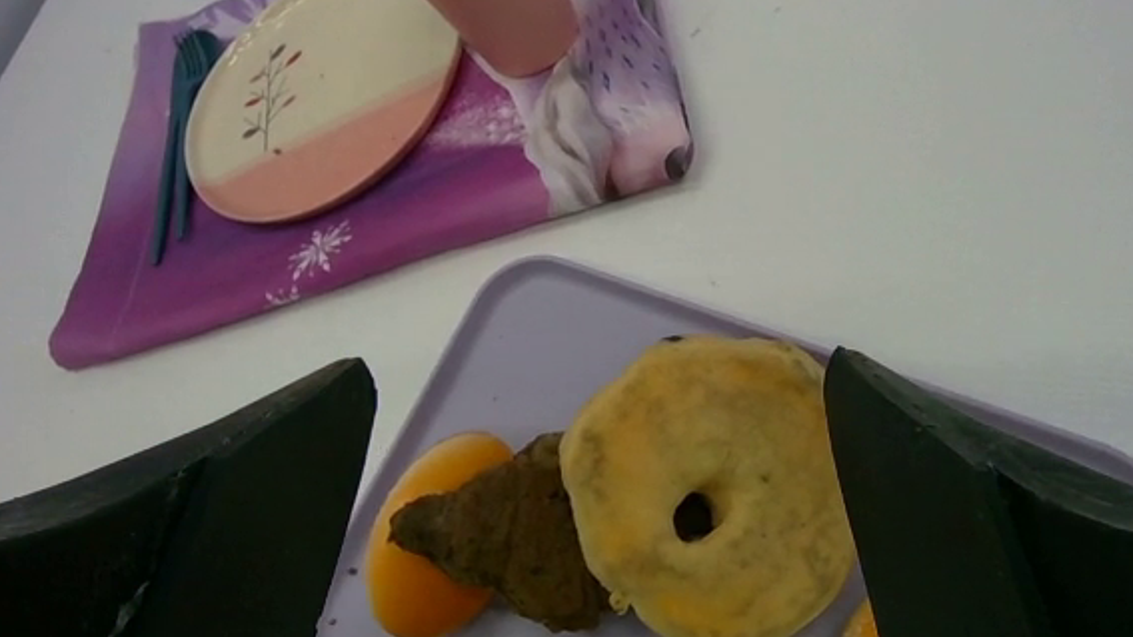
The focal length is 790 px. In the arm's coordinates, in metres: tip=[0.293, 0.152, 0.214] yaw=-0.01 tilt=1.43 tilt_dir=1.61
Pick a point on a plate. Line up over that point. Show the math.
Plate: pixel (334, 80)
Spot straight below the gripper: (759, 535)
Offset right in the image ≈ -0.251 m
Offset up in the image ≈ 0.310 m
Image right, in the arm's axes = (cos(yaw), sin(yaw)) = (cos(-0.01), sin(-0.01)) = (1.000, -0.010)
Image up, in the arm's axes = (-sin(yaw), cos(yaw)) = (0.010, 1.000)
Move = offset right × image right + offset up × image up = -0.251 × (1.000, -0.010) + 0.310 × (0.010, 1.000) = (-0.248, 0.313) m
New position = tip + move = (0.293, 0.152) + (-0.248, 0.313) = (0.045, 0.465) m
Distance to move = √((-0.248)² + 0.313²) = 0.399 m
Lined up before the move (within 0.02 m)? 0.399 ≥ 0.02, so no
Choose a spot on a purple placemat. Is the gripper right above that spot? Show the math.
Purple placemat: pixel (516, 154)
Spot straight below the gripper: (759, 535)
Offset right in the image ≈ -0.114 m
Offset up in the image ≈ 0.210 m
Image right, in the arm's axes = (cos(yaw), sin(yaw)) = (cos(-0.01), sin(-0.01)) = (1.000, -0.010)
Image up, in the arm's axes = (-sin(yaw), cos(yaw)) = (0.010, 1.000)
Move = offset right × image right + offset up × image up = -0.114 × (1.000, -0.010) + 0.210 × (0.010, 1.000) = (-0.112, 0.211) m
New position = tip + move = (0.293, 0.152) + (-0.112, 0.211) = (0.181, 0.363) m
Distance to move = √((-0.112)² + 0.211²) = 0.239 m
Lined up (within 0.02 m)? 0.239 ≥ 0.02, so no
